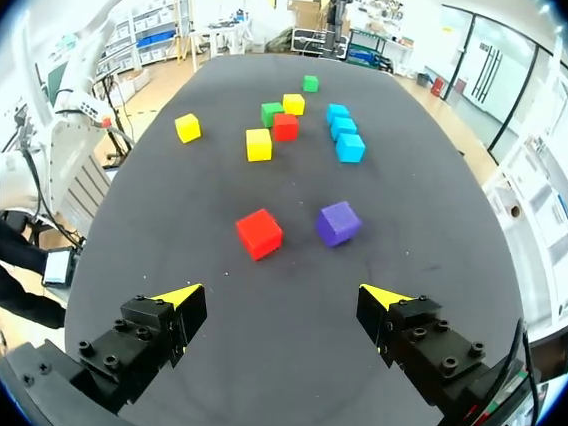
Give your best guess for how wide the yellow cube @ [257, 138] is. Give it in cm. Use a full sentence.
Answer:
The yellow cube @ [257, 138] is approximately 3.1 centimeters in width.
Identify whichever of the purple cube @ [337, 223] and the blue cube @ [350, 146] lies farther from the camera. Use a full sentence.
Answer:
Of the purple cube @ [337, 223] and the blue cube @ [350, 146], the more distant from the viewpoint is the blue cube.
What would you say the width of the red cube @ [259, 231] is (cm)? Use a full sentence.
Answer:
From the image, the width of the red cube @ [259, 231] is estimated at 3.3 centimeters.
